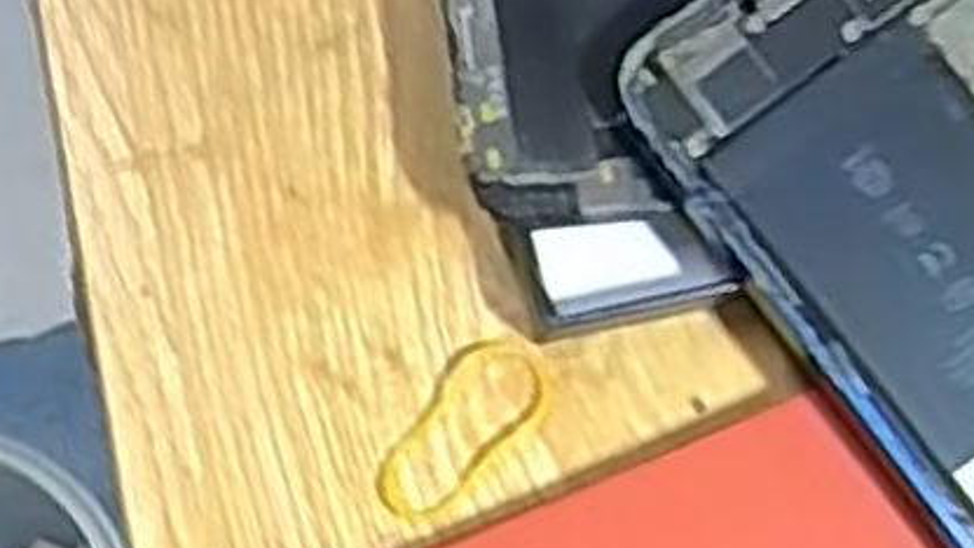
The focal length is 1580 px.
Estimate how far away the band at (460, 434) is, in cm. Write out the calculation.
Edges: (380, 506), (538, 349)
Physical size: about 3.9 cm
Apparent size = sqrt((538 - 380)^2 + (506 - 349)^2) = 223 px
Depth = focal length * physical size / apparent size = 1580 * 3.9 / 223 = 27.6 cm
